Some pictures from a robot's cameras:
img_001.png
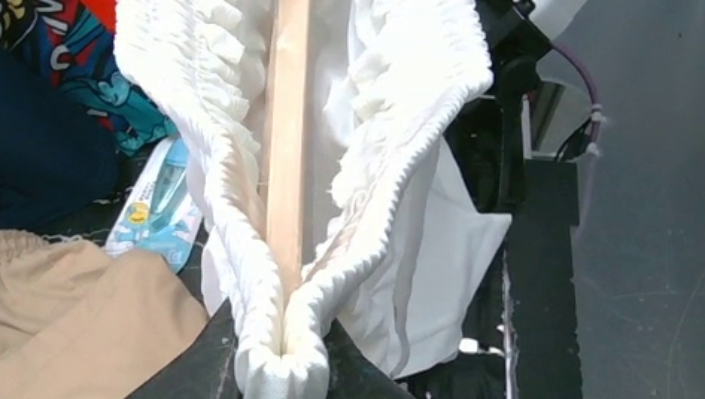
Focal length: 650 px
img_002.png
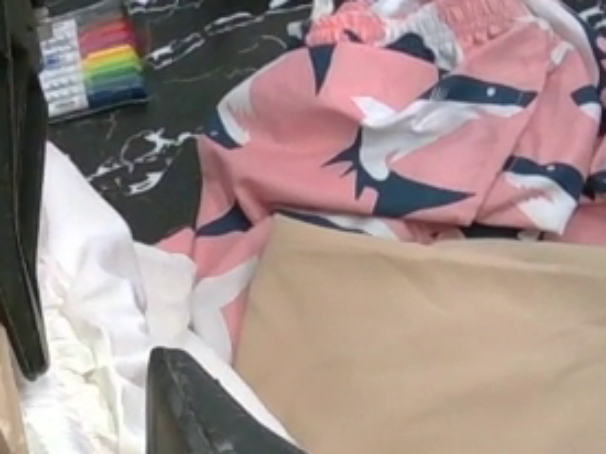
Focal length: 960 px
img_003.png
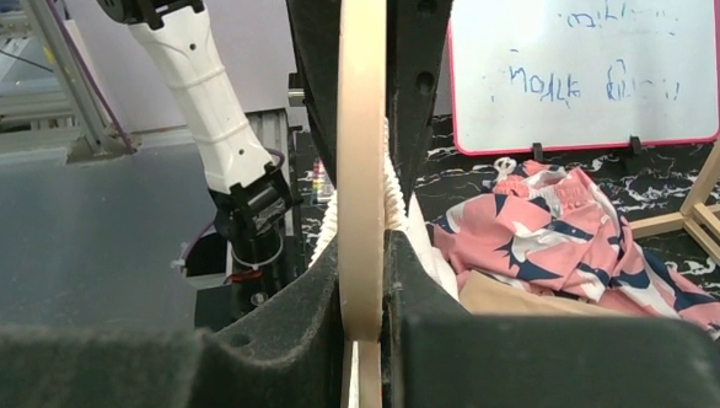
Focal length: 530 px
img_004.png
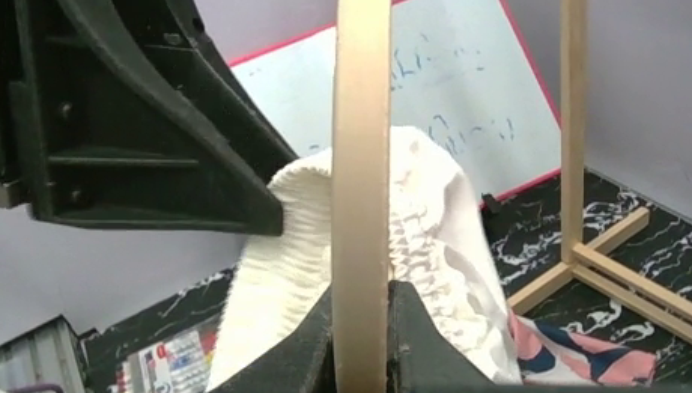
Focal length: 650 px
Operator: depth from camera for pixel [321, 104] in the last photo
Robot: 841 mm
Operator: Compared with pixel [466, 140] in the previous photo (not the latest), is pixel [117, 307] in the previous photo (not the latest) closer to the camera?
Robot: Yes
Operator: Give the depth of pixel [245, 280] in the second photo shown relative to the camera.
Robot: 548 mm
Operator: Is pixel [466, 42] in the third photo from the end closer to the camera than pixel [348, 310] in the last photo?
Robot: No
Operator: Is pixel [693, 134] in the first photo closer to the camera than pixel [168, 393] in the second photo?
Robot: No
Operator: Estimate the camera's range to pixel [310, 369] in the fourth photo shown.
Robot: 91 mm
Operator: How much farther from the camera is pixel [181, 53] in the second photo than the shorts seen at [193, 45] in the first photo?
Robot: 566 mm
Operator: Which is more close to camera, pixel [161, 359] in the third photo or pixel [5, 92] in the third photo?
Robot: Pixel [161, 359] in the third photo
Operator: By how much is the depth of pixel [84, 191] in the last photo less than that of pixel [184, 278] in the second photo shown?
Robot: 304 mm
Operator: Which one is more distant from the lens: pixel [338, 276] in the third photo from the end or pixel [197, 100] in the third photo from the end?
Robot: Pixel [197, 100] in the third photo from the end
